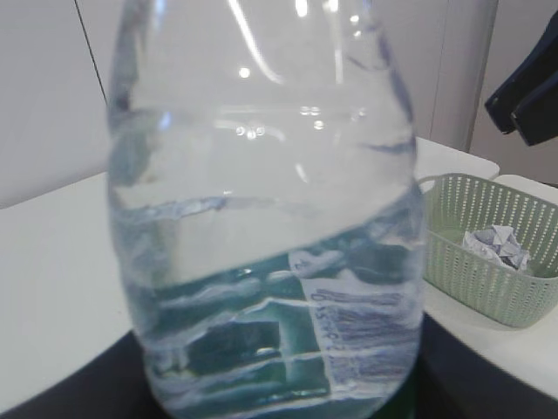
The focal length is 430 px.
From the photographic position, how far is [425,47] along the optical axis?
1.48 m

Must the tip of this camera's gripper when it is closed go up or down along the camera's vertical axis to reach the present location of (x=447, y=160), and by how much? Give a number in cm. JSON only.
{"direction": "up", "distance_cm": 10.1}

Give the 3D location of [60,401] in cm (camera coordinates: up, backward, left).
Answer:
(-3.1, -6.5, 3.3)

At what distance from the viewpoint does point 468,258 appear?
49.3cm

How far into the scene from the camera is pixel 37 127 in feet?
2.65

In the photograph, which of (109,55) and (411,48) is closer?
(109,55)

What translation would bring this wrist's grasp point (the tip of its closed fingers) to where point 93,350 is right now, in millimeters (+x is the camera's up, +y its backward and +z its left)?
(-158, -407, 229)

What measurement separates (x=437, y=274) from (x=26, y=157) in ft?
2.45

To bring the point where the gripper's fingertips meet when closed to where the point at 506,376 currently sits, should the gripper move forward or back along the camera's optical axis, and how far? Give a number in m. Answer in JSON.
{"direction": "back", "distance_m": 0.049}

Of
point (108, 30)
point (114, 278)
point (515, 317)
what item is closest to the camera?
point (515, 317)

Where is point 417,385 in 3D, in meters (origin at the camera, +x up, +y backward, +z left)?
(-0.036, -0.082, -0.026)

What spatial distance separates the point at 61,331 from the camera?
21.88 inches

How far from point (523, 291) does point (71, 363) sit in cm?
52.1

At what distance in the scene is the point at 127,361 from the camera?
7.8 centimetres

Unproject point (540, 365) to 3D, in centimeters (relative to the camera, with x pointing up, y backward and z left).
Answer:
(-18.4, -46.7, -28.1)

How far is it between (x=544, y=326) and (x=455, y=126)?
1489 millimetres

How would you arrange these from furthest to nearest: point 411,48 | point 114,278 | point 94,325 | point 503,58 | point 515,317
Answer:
point 503,58 > point 411,48 > point 114,278 > point 94,325 > point 515,317

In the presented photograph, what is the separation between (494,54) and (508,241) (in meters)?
1.36

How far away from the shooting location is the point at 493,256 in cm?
55.1

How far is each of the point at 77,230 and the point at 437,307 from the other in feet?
1.92

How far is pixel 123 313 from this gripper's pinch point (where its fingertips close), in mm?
517

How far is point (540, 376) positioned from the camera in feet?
1.49

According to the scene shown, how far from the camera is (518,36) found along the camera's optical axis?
1.57m

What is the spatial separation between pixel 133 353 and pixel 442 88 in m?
1.75

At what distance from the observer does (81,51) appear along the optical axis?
80.2cm

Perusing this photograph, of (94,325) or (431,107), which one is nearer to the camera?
(94,325)
